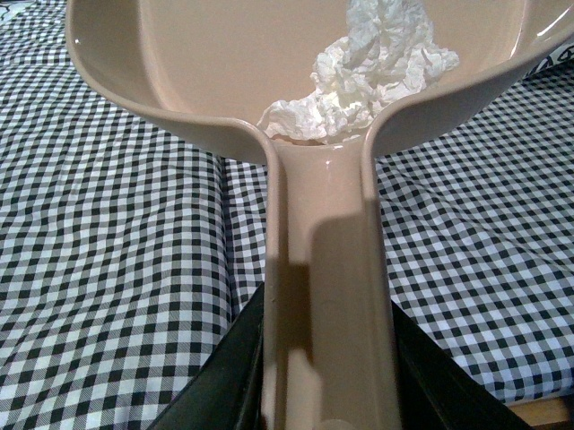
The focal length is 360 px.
[request] So how far away from us is the spot at (64, 249) in this picture?
[reply] Roughly 41.4 cm.
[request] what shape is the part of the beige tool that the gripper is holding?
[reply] It's a long, straight handle with a groove running along it.
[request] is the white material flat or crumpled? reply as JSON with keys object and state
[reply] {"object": "white material", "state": "crumpled"}
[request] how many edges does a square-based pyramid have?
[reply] A square-based pyramid has 8 edges.
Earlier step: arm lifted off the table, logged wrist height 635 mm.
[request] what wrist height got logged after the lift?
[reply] The logged wrist height was 635 mm.
[request] What is the distance between the camera and the spot at (354, 230)?
[reply] Roughly 9.4 cm.
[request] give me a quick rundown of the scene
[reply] A black gripper is holding a beige dustpan-like scoop by its handle, with a wad of crumpled white material at the scoop. Behind it is a black and white checked cloth with some creases, and a bit of wood-coloured surface shows at the lower right.
[request] Where along the depth axis is the dustpan at (270, 81), counting from the camera?
[reply] Roughly 17.5 cm.
